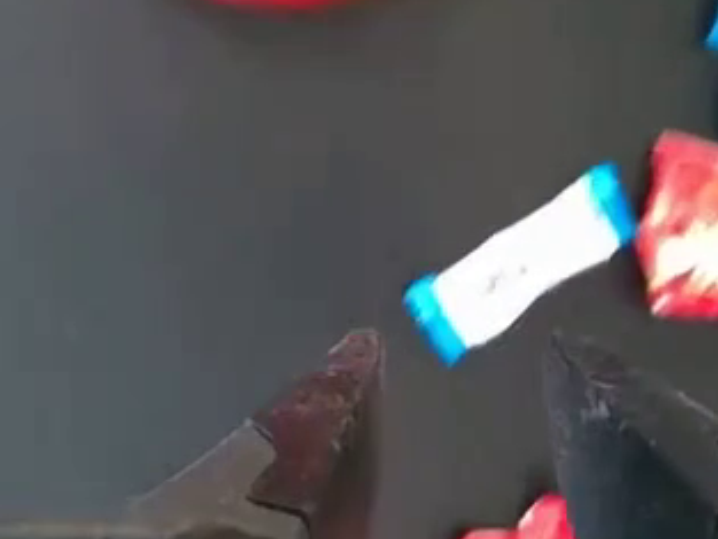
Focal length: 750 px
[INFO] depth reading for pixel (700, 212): 0.300 meters
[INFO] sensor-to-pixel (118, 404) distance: 0.287 meters
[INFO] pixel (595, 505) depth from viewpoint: 0.086 meters
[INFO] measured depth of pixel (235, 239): 0.286 meters
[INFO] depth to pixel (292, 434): 0.072 meters
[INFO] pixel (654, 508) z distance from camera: 0.071 meters
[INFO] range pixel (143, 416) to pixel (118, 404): 0.010 meters
